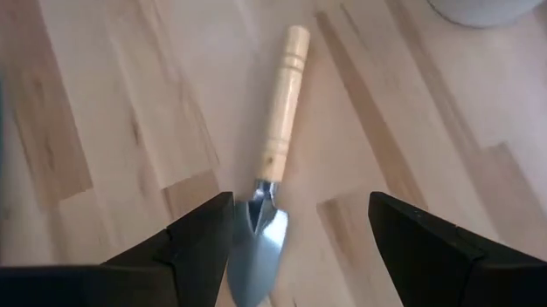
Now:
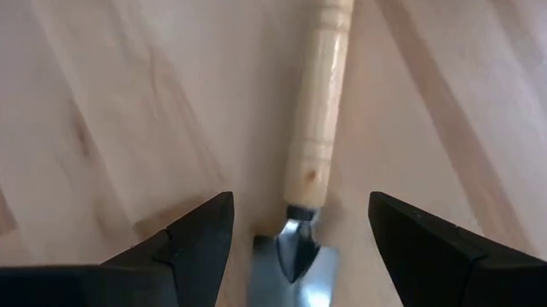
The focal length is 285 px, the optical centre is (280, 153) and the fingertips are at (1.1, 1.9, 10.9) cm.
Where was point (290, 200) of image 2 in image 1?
[257, 176]
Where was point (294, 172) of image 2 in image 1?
[260, 158]
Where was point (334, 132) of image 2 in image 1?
[289, 133]
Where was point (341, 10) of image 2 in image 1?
[296, 57]
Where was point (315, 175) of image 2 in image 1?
[273, 160]
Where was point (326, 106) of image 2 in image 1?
[283, 117]
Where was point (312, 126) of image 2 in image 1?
[272, 130]
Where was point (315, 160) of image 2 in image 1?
[273, 150]
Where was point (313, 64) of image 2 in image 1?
[275, 90]
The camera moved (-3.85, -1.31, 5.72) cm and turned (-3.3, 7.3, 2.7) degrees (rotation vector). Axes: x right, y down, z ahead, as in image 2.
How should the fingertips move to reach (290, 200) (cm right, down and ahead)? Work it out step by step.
In image 1: (257, 176)
Lens distortion: small
Without the rotation = (257, 176) rotated by (3.3, -7.3, -2.7) degrees = (221, 162)
Disparity in x = 221 - 290 = -69 px
Pixels from centre = 221 - 280 = -59 px
Depth = (focal length × move right - pixels from centre × move ahead) / disparity = (285 × (-3.85) - (-59) × 5.72) / (-69) = (-1097.25 - (-337.48)) / (-69) = -759.77 / (-69) = 11.0 cm
Right of the camera = (x - centre x) × depth / focal length = (290 - 280) × 11.0 / 285 = 0.4 cm
Down from the camera = (y - centre y) × depth / focal length = (200 - 153) × 11.0 / 285 = 1.8 cm
From the fingertips = (right, down, depth) - fingertips = (0.4, 1.8, 11.0) - (1.1, 1.9, 10.9) = (-0.7, -0.1, 0.1) cm
Between the fingers? yes
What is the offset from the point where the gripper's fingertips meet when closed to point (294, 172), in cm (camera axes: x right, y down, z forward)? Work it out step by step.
In image 1: (260, 158)
Lens distortion: small
Without the rotation = (260, 158) rotated by (3.3, -7.3, -2.7) degrees = (223, 143)
Disparity in x = 223 - 294 = -71 px
Pixels from centre = 223 - 280 = -57 px
Depth = (focal length × move right - pixels from centre × move ahead) / disparity = (285 × (-3.85) - (-57) × 5.72) / (-71) = (-1097.25 - (-326.04)) / (-71) = -771.21 / (-71) = 10.9 cm
Right of the camera = (x - centre x) × depth / focal length = (294 - 280) × 10.9 / 285 = 0.5 cm
Down from the camera = (y - centre y) × depth / focal length = (172 - 153) × 10.9 / 285 = 0.7 cm
From the fingertips = (right, down, depth) - fingertips = (0.5, 0.7, 10.9) - (1.1, 1.9, 10.9) = (-0.6, -1.2, 0.0) cm
Between the fingers? maybe
